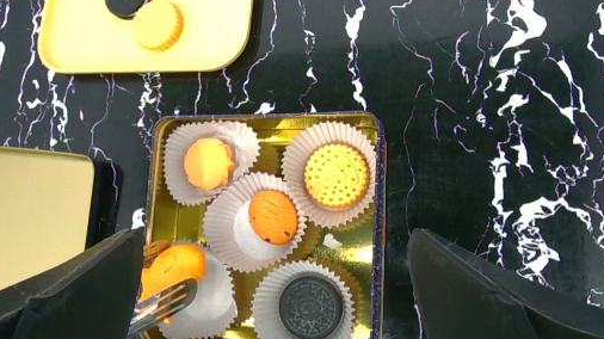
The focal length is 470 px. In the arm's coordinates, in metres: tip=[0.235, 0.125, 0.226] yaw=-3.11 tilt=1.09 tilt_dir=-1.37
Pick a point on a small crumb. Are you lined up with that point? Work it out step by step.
Small crumb: at (328, 241)
Going straight down, the gripper lands at: (365, 258)
Offset right in the image ~ -0.027 m
Offset up in the image ~ 0.013 m
Image right, in the arm's axes = (cos(yaw), sin(yaw)) = (cos(-3.11), sin(-3.11)) = (-1.000, -0.032)
Image up, in the arm's axes = (-sin(yaw), cos(yaw)) = (0.032, -1.000)
Move = offset right * image right + offset up * image up = -0.027 * (-1.000, -0.032) + 0.013 * (0.032, -1.000) = (0.027, -0.012) m
New position = tip + move = (0.235, 0.125) + (0.027, -0.012) = (0.262, 0.113) m
Length of the move = sqrt(0.027**2 + (-0.012)**2) = 0.030 m
Lined up (within 0.02 m)? 0.030 >= 0.02, so no
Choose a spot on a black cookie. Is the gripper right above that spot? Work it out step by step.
Black cookie: at (310, 300)
Going straight down, the gripper lands at: (365, 258)
Offset right in the image ~ -0.039 m
Offset up in the image ~ -0.030 m
Image right, in the arm's axes = (cos(yaw), sin(yaw)) = (cos(-3.11), sin(-3.11)) = (-1.000, -0.032)
Image up, in the arm's axes = (-sin(yaw), cos(yaw)) = (0.032, -1.000)
Move = offset right * image right + offset up * image up = -0.039 * (-1.000, -0.032) + (-0.030) * (0.032, -1.000) = (0.038, 0.031) m
New position = tip + move = (0.235, 0.125) + (0.038, 0.031) = (0.273, 0.156) m
Length of the move = sqrt(0.038**2 + 0.031**2) = 0.049 m
Lined up (within 0.02 m)? 0.049 >= 0.02, so no
